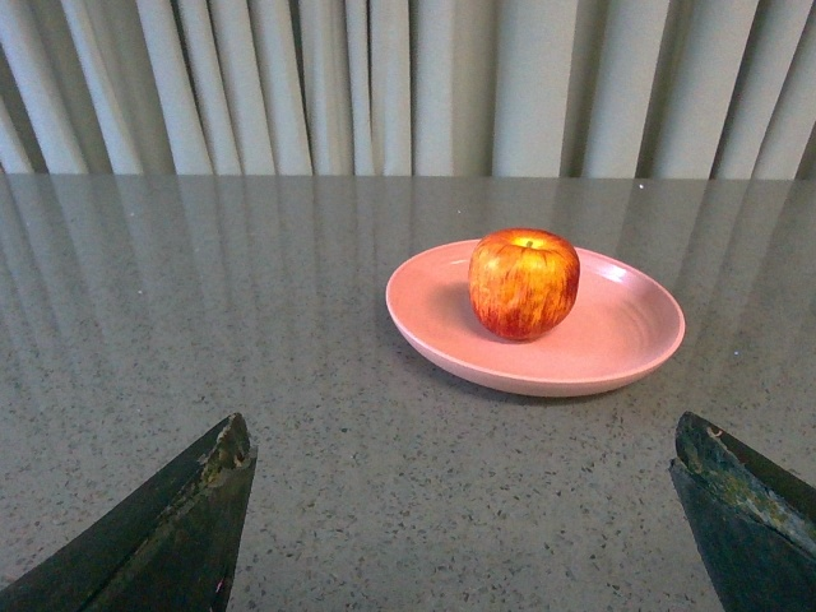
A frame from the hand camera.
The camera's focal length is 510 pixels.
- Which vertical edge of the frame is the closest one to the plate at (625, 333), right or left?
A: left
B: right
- B
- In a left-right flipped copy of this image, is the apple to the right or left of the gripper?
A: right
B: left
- B
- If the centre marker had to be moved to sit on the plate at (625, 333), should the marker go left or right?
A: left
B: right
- B
